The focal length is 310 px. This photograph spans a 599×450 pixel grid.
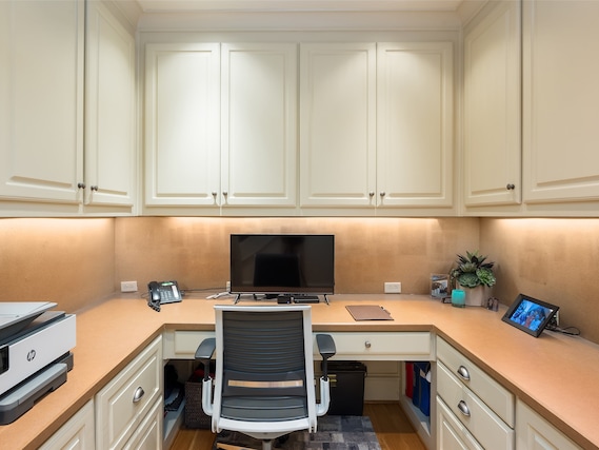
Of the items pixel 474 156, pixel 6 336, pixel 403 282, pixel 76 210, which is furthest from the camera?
pixel 403 282

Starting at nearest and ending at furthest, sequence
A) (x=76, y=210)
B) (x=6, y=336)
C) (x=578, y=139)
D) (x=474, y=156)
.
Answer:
(x=6, y=336) < (x=578, y=139) < (x=76, y=210) < (x=474, y=156)

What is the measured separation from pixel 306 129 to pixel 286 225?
0.72 meters

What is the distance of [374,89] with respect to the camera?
6.42 ft

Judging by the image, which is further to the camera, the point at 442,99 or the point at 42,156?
the point at 442,99

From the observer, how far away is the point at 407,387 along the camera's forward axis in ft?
7.52

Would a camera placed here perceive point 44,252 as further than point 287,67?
No

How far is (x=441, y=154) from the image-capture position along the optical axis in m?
1.99

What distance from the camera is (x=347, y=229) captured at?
2.32 m

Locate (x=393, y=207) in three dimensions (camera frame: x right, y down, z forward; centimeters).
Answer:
(60, -12, 198)

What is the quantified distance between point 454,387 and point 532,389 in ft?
1.74

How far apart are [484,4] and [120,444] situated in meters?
2.84

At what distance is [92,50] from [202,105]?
2.01 feet

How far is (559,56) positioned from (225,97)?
5.47 feet

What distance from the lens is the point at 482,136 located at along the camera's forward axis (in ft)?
5.83

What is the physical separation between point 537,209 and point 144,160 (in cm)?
217

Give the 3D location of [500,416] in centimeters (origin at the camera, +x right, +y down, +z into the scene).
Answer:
(77, 73, 119)

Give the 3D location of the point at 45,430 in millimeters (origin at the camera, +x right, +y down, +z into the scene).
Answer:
(-698, 564, 832)

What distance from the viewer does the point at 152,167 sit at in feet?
6.41

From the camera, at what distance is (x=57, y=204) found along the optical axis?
4.23 ft

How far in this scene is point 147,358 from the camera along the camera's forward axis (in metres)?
1.51

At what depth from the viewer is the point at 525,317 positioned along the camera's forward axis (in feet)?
5.34

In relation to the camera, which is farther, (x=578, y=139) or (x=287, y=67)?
(x=287, y=67)
